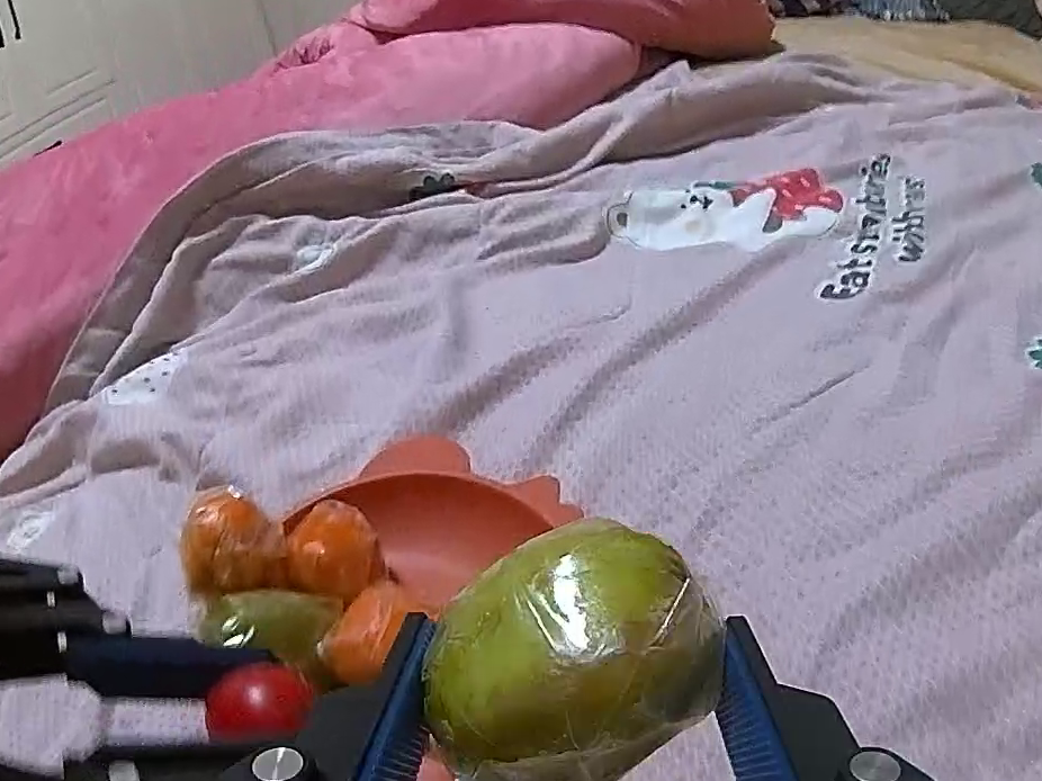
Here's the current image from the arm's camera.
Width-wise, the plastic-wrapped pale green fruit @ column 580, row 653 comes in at 4.6cm.
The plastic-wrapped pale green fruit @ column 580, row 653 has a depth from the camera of 9.2cm.
